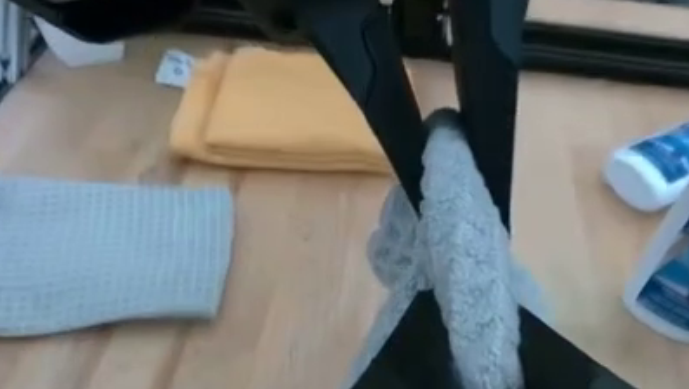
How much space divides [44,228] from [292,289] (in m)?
0.16

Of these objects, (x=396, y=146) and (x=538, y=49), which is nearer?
(x=396, y=146)

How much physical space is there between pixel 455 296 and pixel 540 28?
50.1 centimetres

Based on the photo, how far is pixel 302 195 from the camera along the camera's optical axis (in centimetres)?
41.1

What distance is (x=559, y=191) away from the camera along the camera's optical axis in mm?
416

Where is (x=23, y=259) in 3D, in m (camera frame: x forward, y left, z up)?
(0.375, 0.197, -0.041)

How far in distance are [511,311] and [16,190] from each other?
39.7cm

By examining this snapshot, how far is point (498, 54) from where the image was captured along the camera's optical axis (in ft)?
0.40

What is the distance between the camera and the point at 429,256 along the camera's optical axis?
0.10 metres

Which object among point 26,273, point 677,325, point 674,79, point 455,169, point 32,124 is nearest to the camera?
point 455,169

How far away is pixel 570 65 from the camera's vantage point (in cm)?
50.0

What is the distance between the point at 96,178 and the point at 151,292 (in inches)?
4.25

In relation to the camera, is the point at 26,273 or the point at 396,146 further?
the point at 26,273

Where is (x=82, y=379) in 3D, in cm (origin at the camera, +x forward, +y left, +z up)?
(32.9, 14.5, -10.4)

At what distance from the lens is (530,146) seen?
0.44 metres

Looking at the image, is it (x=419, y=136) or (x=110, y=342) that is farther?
(x=110, y=342)

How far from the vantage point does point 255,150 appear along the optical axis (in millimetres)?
427

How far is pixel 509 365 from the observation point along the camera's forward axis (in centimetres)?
7.5

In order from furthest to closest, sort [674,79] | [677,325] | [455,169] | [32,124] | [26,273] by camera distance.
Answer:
1. [674,79]
2. [32,124]
3. [26,273]
4. [677,325]
5. [455,169]

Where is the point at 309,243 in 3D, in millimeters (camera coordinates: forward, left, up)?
(385, 22, -34)

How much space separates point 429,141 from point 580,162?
0.35 metres

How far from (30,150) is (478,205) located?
1.342 feet

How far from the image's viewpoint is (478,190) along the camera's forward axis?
0.362ft
